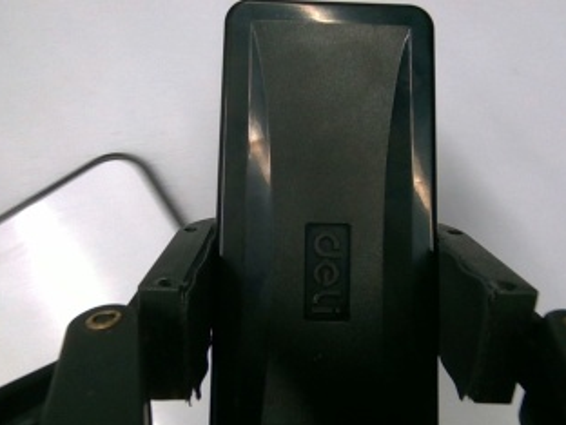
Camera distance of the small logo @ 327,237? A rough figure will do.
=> It's about 8 centimetres away.
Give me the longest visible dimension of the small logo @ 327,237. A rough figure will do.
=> It measures roughly 2 centimetres.
